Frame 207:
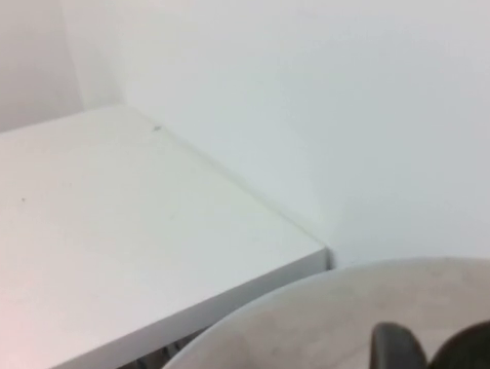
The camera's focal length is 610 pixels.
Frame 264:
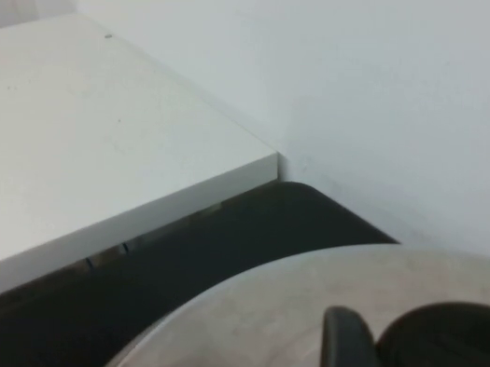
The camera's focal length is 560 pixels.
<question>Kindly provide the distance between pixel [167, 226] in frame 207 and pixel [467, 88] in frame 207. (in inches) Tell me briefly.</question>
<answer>13.2in</answer>
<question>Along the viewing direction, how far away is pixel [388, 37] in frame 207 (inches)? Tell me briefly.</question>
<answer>Roughly 16.8in.</answer>
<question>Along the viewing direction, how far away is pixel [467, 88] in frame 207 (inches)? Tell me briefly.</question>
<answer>It's 15.2in away.</answer>
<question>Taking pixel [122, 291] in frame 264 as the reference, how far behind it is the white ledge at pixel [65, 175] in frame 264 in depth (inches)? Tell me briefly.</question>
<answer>Approximately 4.2in.</answer>
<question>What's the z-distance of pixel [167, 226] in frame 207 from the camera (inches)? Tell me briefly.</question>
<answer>Close to 24.3in.</answer>
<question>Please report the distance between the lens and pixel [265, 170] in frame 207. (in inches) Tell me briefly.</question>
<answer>Approximately 24.7in.</answer>
